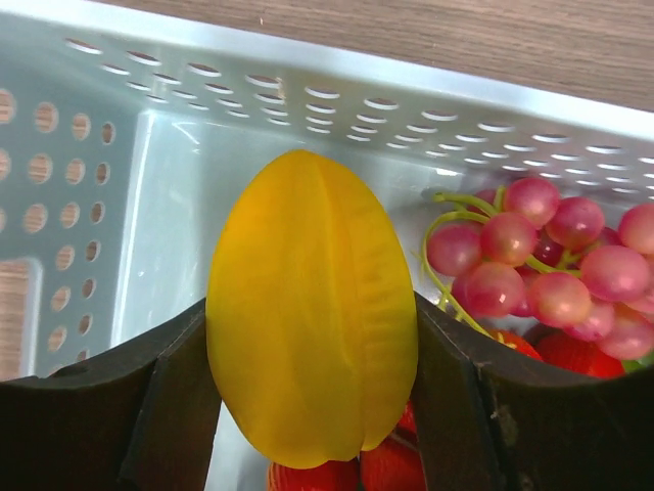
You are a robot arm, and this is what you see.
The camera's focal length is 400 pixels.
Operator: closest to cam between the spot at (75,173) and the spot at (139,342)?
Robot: The spot at (139,342).
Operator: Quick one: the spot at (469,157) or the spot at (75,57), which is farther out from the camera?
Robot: The spot at (469,157).
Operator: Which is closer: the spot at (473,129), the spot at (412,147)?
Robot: The spot at (473,129).
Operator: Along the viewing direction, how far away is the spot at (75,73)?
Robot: 112 millimeters.
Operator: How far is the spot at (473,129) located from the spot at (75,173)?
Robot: 123 millimeters.
